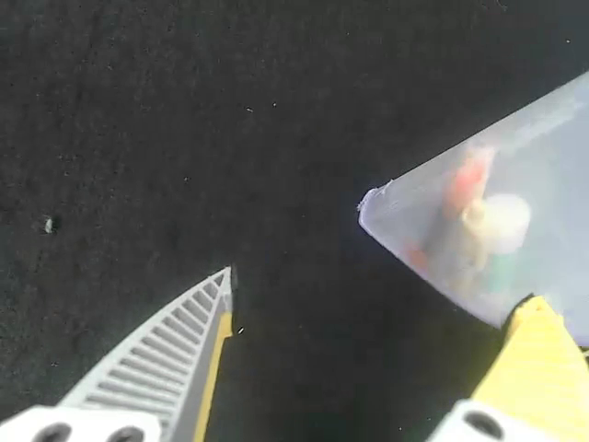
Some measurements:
What distance is the surface at x=99, y=262 from the camera at (meters)?
0.252 meters

Tell me the distance from the viewpoint to the surface at x=167, y=235. In meters, please.
0.259 meters

Work out how far the surface at x=31, y=145 is from the camera's viewpoint. In meters, please.
0.246 meters

How far away does the surface at x=81, y=94 sit from the point where this was shot (meters)?
0.250 meters

How far is the surface at x=99, y=262 to the surface at x=81, y=94 (meters)?
0.101 meters

For this image, is the surface at x=45, y=311 less than 0.2 meters away from the camera? (Y/N)
N

What's the range from the camera to the surface at x=58, y=344 (meters)?
0.250 meters

